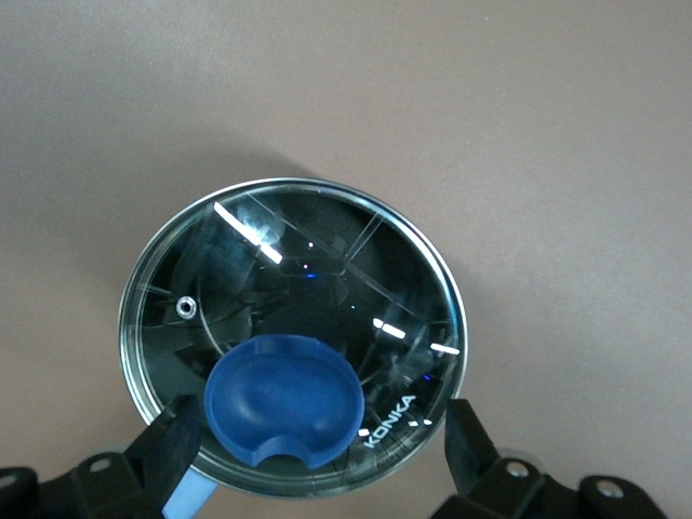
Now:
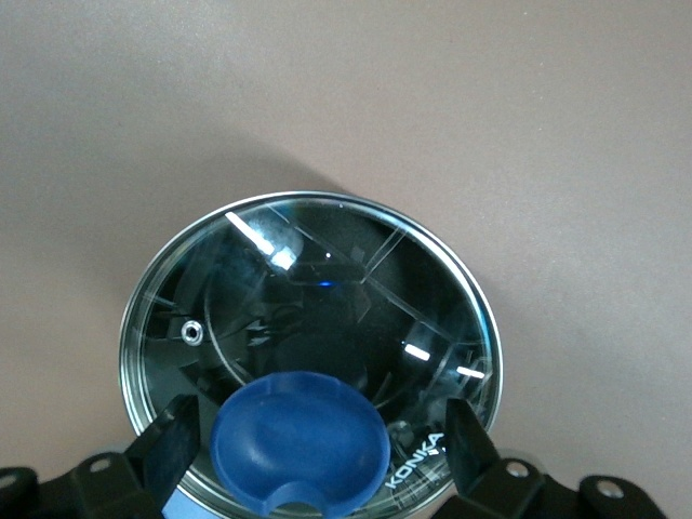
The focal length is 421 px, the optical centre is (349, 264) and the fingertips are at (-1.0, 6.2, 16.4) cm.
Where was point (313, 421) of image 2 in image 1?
[295, 380]
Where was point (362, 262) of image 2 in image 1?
[343, 251]
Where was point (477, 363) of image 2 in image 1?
[450, 340]
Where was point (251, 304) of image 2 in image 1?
[243, 292]
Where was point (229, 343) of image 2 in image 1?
[221, 328]
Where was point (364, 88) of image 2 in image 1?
[342, 86]
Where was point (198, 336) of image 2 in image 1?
[192, 311]
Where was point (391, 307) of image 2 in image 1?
[370, 291]
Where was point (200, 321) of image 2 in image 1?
[194, 297]
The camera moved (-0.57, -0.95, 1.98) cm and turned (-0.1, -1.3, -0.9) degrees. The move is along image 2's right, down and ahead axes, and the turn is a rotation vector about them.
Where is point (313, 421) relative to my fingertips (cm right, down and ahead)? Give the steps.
Same point in image 1: (295, 380)
Lens distortion: small
Corrected for the turn = (295, 380) rotated by (0.1, 1.3, 0.9) degrees = (303, 378)
Shift in y = 378 - 421 = -43 px
Pixels from centre = 378 - 264 = 114 px
Depth = (focal length * move down - pixels from centre * move ahead) / shift = (421 * (-0.95) - 114 * 1.98) / (-43) = (-399.95 - 225.72) / (-43) = -625.67 / (-43) = 14.6 cm
Right of the camera = (x - centre x) * depth / focal length = (313 - 349) * 14.6 / 421 = -1.2 cm
Down from the camera = (y - centre y) * depth / focal length = (421 - 264) * 14.6 / 421 = 5.4 cm
From the fingertips = (right, down, depth) - fingertips = (-1.2, 5.4, 14.6) - (-1.0, 6.2, 16.4) = (-0.2, -0.8, -1.8) cm
Would the fingertips close on that exact spot? yes
